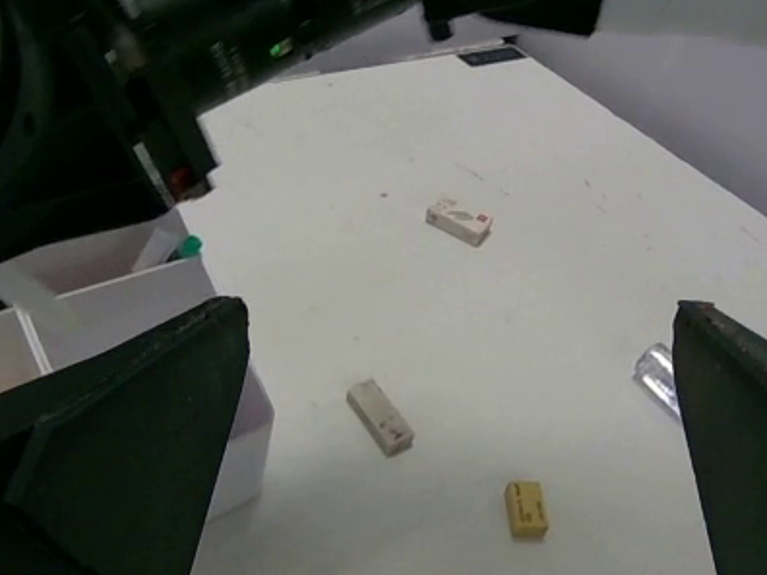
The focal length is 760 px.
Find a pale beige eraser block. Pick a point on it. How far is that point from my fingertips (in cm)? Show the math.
Where the fingertips would meet: at (455, 315), depth ≈ 14.9 cm
Pale beige eraser block: at (384, 421), depth ≈ 50.9 cm
Ahead = object depth − fingertip depth = 50.9 − 14.9 = 36.0 cm
Right of the fingertips ≈ -6.1 cm
Down from the fingertips ≈ 11.1 cm
Straight-line distance = √(ahead² + right² + down²) = √(36.0² + (-6.1)² + 11.1²) = 38.2 cm
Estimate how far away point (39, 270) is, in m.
0.42
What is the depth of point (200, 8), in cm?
26.1
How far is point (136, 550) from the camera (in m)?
0.10
